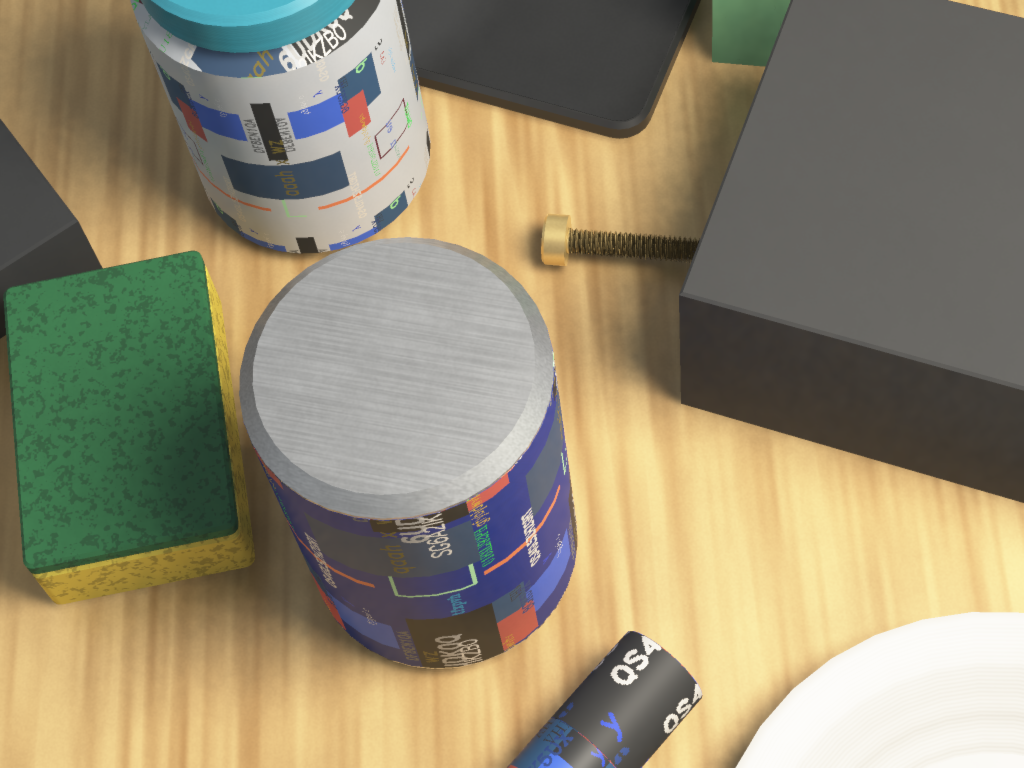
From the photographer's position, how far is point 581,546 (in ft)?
1.836

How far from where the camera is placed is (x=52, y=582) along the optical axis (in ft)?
1.800

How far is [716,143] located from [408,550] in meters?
0.206

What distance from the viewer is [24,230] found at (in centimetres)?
58.7

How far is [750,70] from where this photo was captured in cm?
62.9

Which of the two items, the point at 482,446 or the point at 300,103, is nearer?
the point at 482,446

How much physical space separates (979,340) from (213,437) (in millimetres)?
206

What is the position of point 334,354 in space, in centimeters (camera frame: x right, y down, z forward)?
(-4.1, -0.7, 46.8)

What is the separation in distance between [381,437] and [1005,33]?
217mm

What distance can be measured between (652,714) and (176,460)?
0.482 feet

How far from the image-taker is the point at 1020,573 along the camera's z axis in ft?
1.789

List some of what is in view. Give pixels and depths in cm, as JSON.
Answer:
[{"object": "bolt", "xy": [606, 243], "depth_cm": 59.2}]

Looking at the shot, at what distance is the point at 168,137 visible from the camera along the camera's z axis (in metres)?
0.635

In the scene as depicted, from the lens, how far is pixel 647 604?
21.66 inches

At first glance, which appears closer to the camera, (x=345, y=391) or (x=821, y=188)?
(x=345, y=391)

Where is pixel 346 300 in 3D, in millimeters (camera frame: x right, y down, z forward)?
(-39, -20, 474)

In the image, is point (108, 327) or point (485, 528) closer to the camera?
point (485, 528)

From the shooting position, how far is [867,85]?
54.5 centimetres
